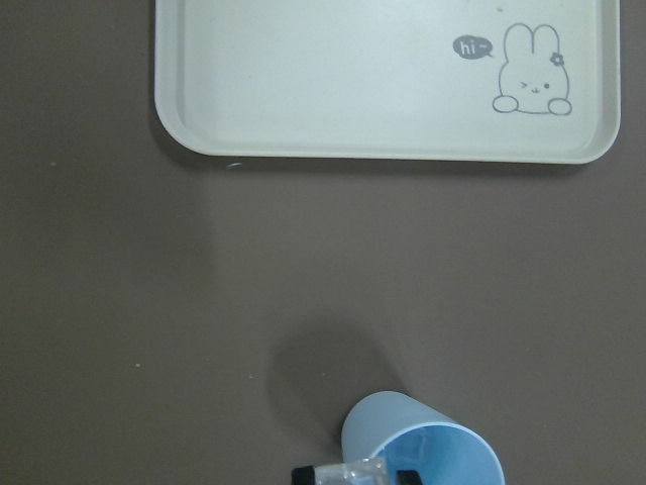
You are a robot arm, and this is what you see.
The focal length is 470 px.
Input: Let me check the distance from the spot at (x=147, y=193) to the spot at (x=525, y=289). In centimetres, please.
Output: 25.4 cm.
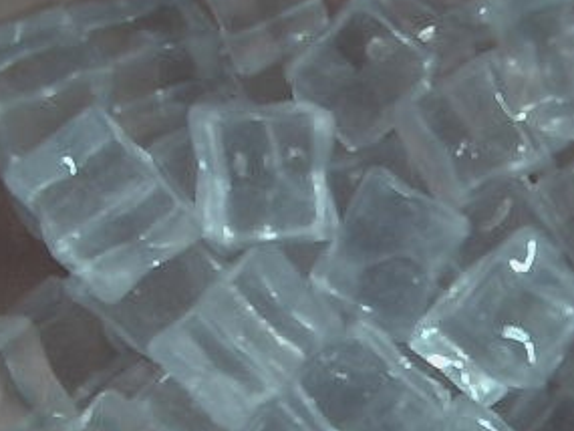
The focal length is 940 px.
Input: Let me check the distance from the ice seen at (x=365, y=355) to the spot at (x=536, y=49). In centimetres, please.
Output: 6.1 cm.
